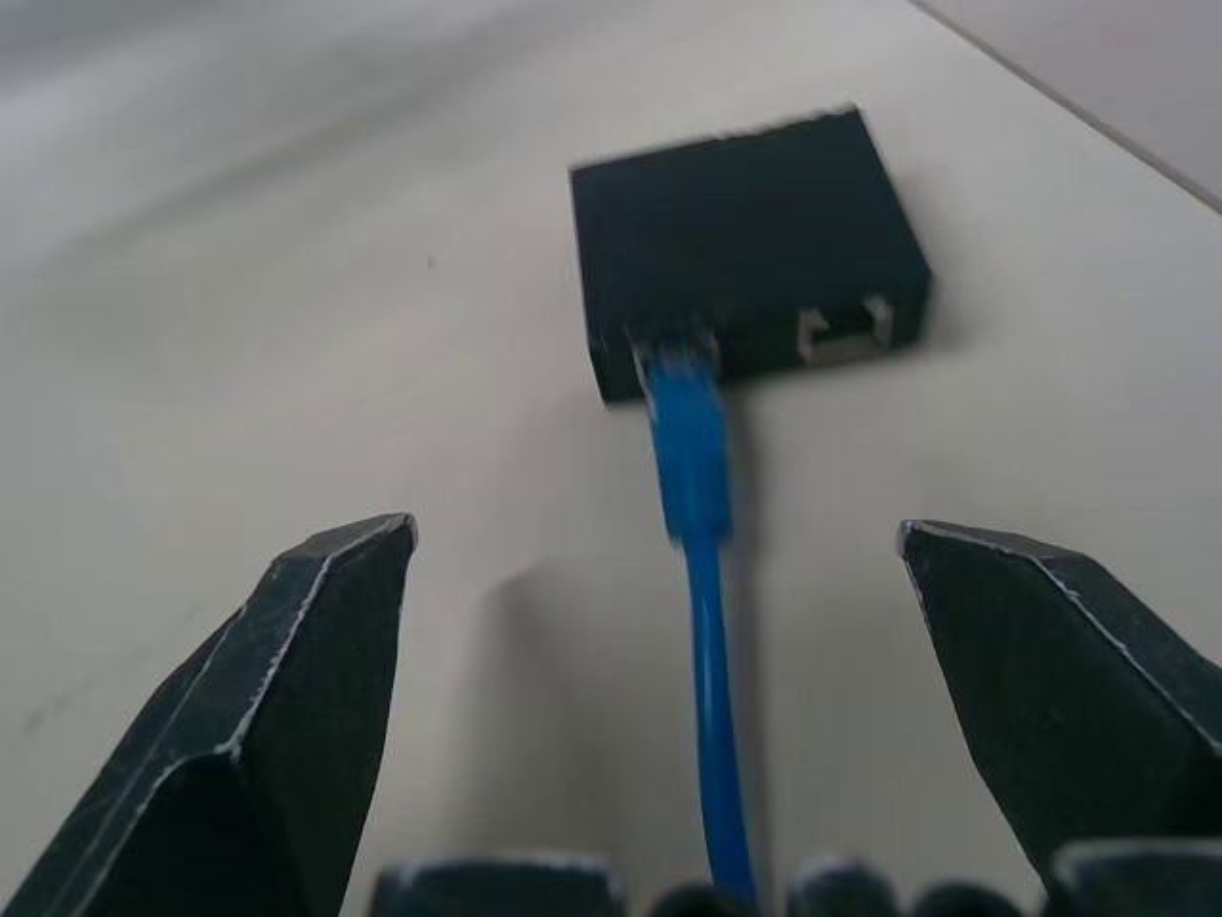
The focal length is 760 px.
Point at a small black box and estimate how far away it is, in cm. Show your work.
Pixel: (778, 287)
Edges: (584, 290), (905, 222)
Span in the image = √((905 - 584)² + (290 - 222)²) = 328 px
Actual span ≈ 5.4 cm
Distance from the camera = focal length · actual span / span in the image = 760 · 5.4 / 328 = 12.5 cm
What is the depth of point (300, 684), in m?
0.064
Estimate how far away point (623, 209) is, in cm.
13.4
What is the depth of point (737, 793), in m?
0.092
